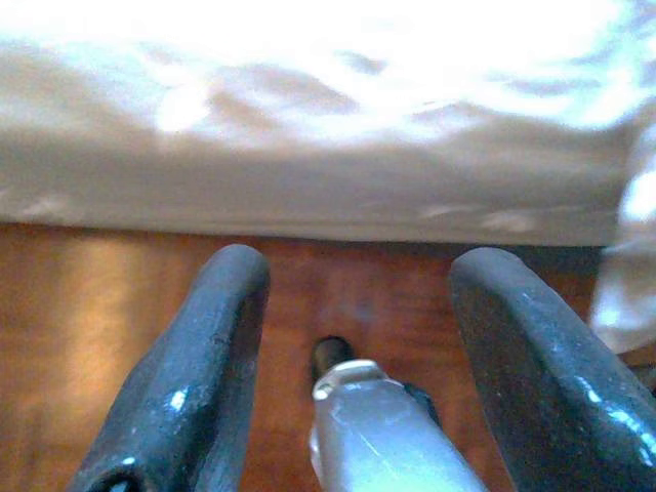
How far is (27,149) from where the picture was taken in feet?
0.950

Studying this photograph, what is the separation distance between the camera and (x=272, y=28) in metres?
0.239

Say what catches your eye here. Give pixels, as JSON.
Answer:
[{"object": "wooden floor", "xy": [92, 309]}]

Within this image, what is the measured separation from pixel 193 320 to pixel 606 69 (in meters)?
0.268

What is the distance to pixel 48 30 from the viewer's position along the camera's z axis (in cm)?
24.4

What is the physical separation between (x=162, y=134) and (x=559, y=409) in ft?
0.890

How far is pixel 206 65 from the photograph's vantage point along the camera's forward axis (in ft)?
0.802

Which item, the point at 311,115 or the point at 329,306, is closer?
the point at 311,115

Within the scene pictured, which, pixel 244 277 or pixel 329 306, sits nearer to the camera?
pixel 244 277

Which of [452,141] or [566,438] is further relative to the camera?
[452,141]

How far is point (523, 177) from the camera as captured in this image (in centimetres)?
25.8

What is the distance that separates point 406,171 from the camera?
266 millimetres

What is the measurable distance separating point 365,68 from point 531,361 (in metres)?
0.213

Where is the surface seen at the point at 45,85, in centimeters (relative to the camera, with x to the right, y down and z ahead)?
(-17.9, -10.1, 25.6)

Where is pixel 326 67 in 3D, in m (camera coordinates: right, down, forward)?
(-0.004, -0.105, 0.240)

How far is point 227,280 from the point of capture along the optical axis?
7.9 cm

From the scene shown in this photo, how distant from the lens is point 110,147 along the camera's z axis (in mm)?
282

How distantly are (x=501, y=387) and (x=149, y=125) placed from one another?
0.860 ft
